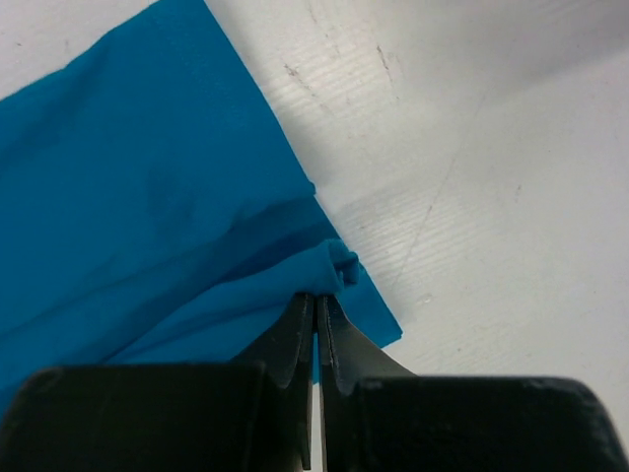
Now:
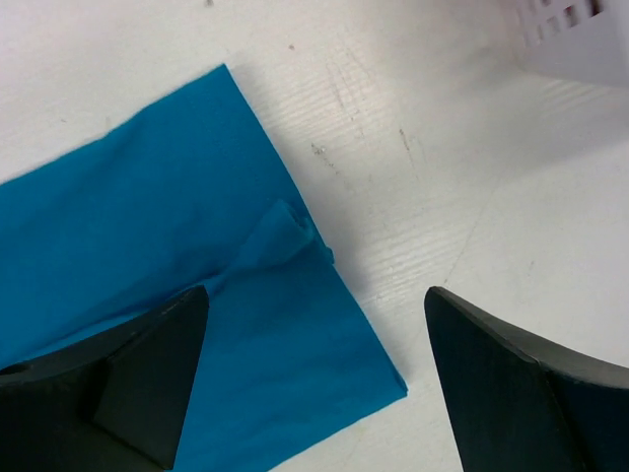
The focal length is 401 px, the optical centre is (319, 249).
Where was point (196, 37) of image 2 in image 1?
out of view
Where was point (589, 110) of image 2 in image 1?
[578, 20]
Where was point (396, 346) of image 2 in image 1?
[382, 278]
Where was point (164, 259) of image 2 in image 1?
[138, 192]
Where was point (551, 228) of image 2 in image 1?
[538, 151]
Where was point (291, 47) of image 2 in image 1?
out of view
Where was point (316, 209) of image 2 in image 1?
[293, 135]
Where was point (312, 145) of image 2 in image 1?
[286, 66]
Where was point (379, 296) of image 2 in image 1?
[363, 226]
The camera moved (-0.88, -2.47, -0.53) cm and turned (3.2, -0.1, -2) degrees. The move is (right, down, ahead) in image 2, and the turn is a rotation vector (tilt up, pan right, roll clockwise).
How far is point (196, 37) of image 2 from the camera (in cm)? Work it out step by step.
Same point in image 1: out of view, so can't triangulate
Estimated depth: about 18.0 cm
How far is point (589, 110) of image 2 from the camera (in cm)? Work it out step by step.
Same point in image 1: (578, 20)
Lens distortion: small
With the camera's turn undone = (578, 20) rotated by (-3.2, 0.1, 2) degrees = (579, 57)
Shift in y = 57 - 110 = -53 px
Pixels from centre = 57 - 249 = -192 px
Depth = (focal length * move down - pixels from centre * move ahead) / shift = (401 * (-2.47) - (-192) * (-0.53)) / (-53) = (-990.47 - 101.76) / (-53) = -1092.23 / (-53) = 20.6 cm
